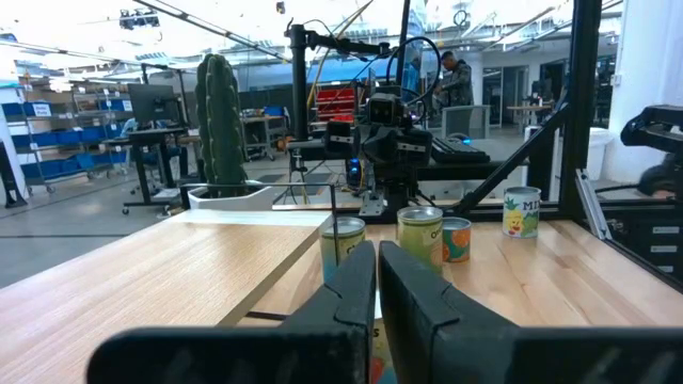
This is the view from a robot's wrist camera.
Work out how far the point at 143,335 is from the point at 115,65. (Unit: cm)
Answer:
Estimated: 632.1 cm.
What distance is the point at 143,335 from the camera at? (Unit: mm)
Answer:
About 35 mm.
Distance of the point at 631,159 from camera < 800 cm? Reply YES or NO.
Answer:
YES
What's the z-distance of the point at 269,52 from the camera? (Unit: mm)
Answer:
The depth is 4993 mm.
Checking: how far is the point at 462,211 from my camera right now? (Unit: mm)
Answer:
It's 749 mm away.
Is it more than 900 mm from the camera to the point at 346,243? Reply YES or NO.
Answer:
NO
